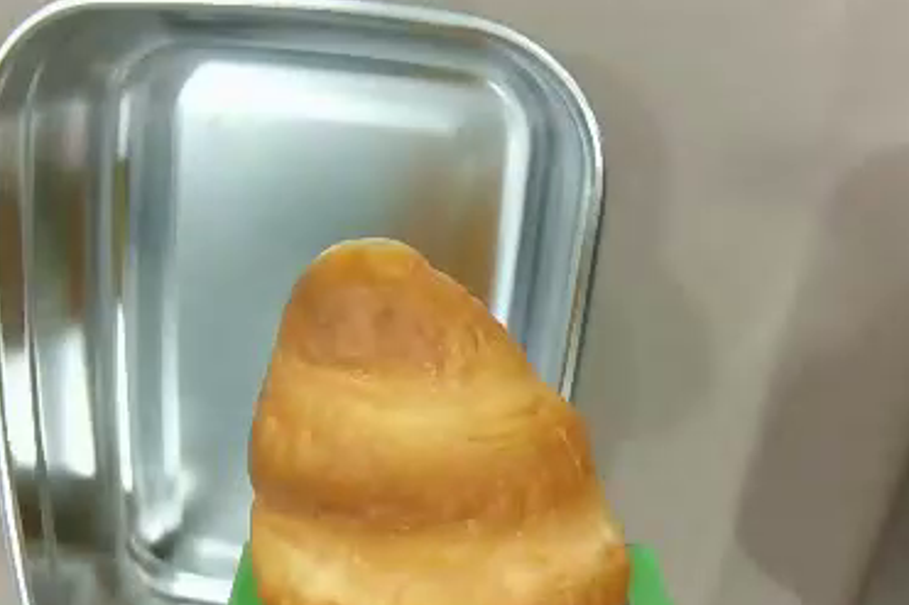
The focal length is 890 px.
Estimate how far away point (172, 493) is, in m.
0.249
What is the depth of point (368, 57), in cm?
20.4
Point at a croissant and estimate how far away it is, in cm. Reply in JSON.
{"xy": [439, 562], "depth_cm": 10.4}
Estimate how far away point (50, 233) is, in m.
0.197
